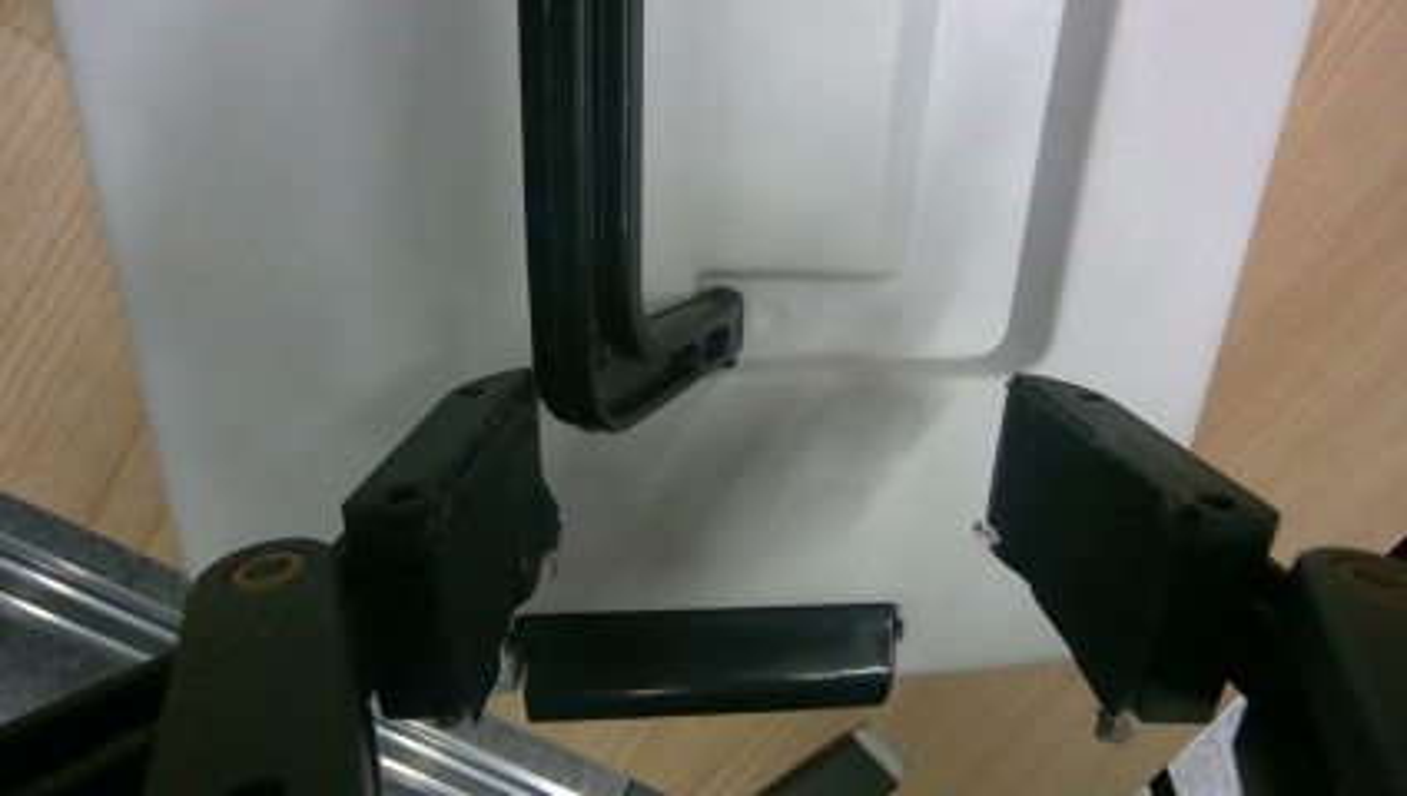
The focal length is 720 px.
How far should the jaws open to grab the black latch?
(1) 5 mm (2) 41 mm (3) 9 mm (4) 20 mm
(4) 20 mm
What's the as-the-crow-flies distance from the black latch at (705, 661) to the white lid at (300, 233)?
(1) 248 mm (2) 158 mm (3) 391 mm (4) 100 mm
(4) 100 mm
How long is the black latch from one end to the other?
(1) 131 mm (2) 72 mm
(2) 72 mm
